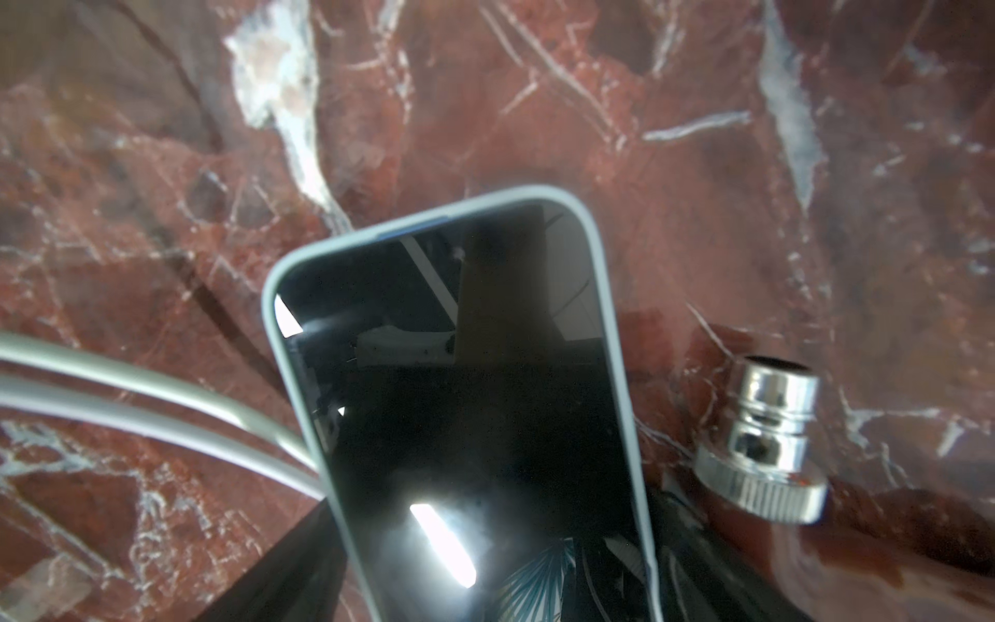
The chrome fitting @ (x=770, y=447) sits on which side of the fingers, left or right?
[A] left [B] right
[B] right
up or down in the picture so the gripper points at the phone @ (x=457, y=350)
[A] up [B] down
[A] up
How far away along the pointing direction is the phone @ (x=457, y=350) from the gripper fingertips? [m]
0.006 m.
